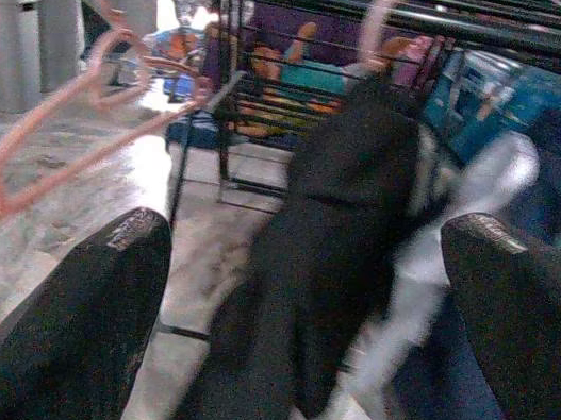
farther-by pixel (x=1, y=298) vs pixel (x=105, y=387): 0.907 meters
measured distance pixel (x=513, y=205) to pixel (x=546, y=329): 0.294 meters
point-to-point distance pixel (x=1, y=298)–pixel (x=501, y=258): 1.144 meters
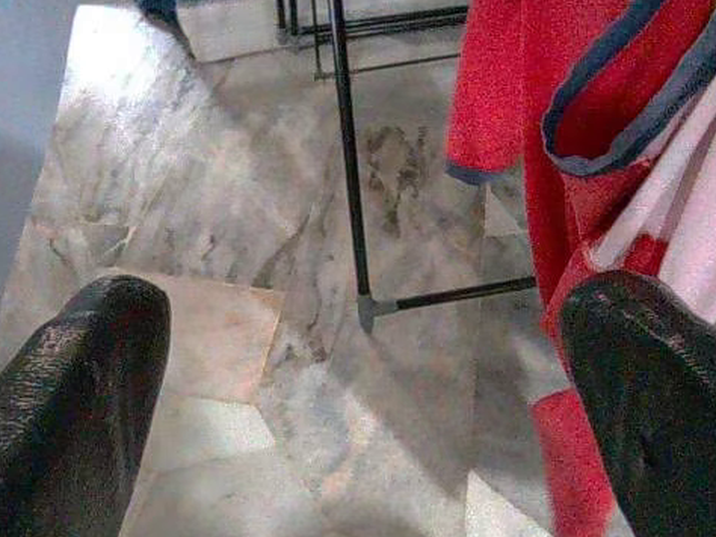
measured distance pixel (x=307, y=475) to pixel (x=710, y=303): 0.571 meters
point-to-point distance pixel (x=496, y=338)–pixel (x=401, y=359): 0.136 meters
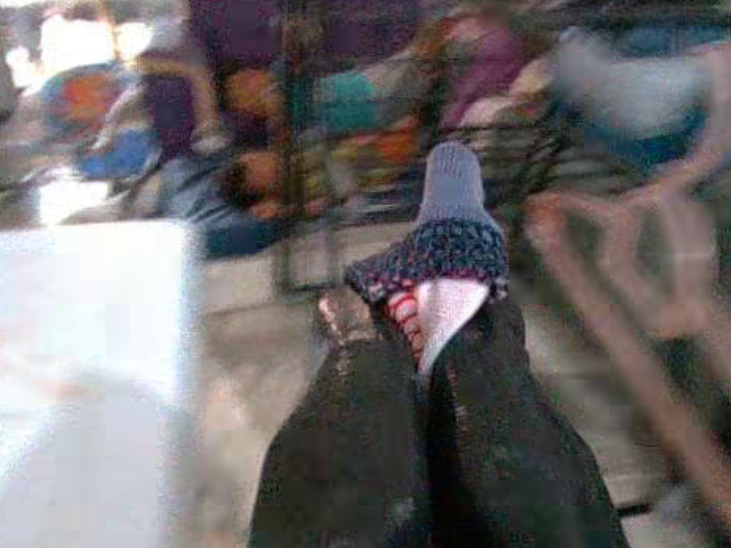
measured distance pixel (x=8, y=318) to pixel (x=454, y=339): 0.301 meters
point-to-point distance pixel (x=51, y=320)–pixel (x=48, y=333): 0.011 meters
